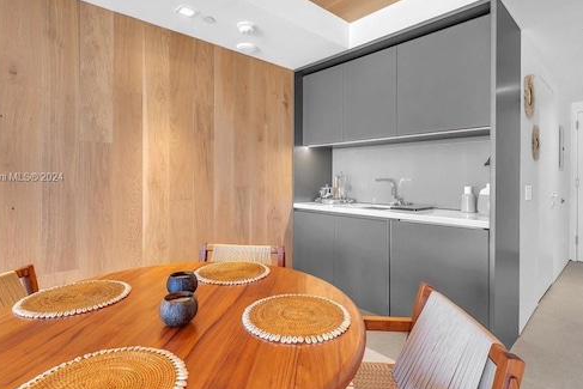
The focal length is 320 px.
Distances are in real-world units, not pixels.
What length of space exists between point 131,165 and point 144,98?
505 millimetres

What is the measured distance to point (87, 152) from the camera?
2108mm

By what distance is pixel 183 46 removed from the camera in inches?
99.9

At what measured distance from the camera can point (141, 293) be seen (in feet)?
4.17

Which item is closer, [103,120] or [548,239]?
[103,120]

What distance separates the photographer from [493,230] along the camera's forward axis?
80.2 inches

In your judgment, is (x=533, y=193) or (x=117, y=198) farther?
(x=533, y=193)

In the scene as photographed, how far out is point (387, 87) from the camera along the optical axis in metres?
2.74

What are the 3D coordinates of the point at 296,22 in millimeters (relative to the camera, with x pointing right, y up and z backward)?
(37, 1321, -2384)

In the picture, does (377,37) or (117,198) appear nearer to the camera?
(117,198)

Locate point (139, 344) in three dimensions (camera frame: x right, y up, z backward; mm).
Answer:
(-414, -405, -902)

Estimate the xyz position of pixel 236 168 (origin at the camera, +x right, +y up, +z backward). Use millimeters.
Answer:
(-507, 250, -2957)

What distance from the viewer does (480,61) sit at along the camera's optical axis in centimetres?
216

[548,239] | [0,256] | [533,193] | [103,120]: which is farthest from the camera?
[548,239]

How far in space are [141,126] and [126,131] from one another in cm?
11

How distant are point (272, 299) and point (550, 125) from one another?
12.1ft

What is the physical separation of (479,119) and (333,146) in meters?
1.70

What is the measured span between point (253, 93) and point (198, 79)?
59 cm

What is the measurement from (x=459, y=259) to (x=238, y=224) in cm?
182

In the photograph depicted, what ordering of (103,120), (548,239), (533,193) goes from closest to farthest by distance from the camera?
(103,120)
(533,193)
(548,239)

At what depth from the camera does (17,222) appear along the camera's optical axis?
1.88m

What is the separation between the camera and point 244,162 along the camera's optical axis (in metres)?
3.03

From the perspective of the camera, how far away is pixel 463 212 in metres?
2.65
